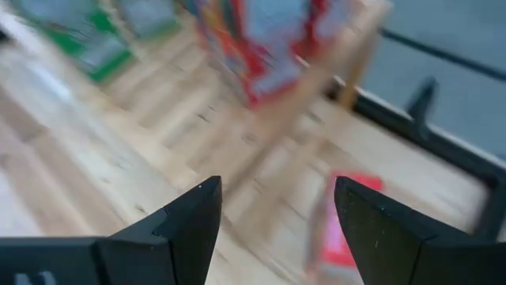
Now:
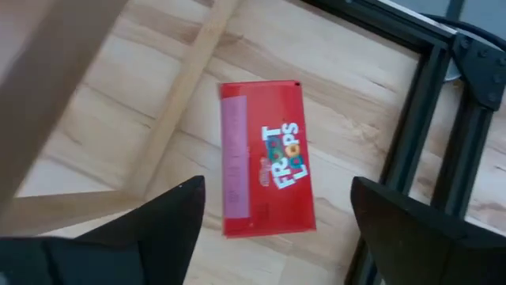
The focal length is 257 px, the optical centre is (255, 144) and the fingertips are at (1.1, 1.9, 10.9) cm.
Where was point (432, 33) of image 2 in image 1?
[499, 171]
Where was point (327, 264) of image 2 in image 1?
out of view
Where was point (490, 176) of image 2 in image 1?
out of view
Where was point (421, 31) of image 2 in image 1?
[493, 170]
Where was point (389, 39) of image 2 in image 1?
[458, 168]
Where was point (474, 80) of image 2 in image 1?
out of view
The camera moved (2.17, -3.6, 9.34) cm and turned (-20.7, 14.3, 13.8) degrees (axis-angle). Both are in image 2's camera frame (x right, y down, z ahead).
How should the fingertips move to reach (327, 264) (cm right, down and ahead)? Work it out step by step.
Match in image 1: out of view, so can't triangulate
Depth ≈ 22.2 cm
Right of the camera ≈ 6.3 cm
Down from the camera ≈ 10.5 cm
Offset = (right, down, depth) - fingertips = (6.3, 10.5, 22.2) - (1.1, 1.9, 10.9) = (5.2, 8.6, 11.3) cm
Would closing now pinch that exact spot? no
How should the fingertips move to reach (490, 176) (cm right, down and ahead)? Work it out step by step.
Match in image 1: out of view, so can't triangulate
Depth ≈ 23.8 cm
Right of the camera ≈ 22.0 cm
Down from the camera ≈ 3.1 cm
Offset = (right, down, depth) - fingertips = (22.0, 3.1, 23.8) - (1.1, 1.9, 10.9) = (20.9, 1.2, 12.9) cm
Would closing now pinch that exact spot? no
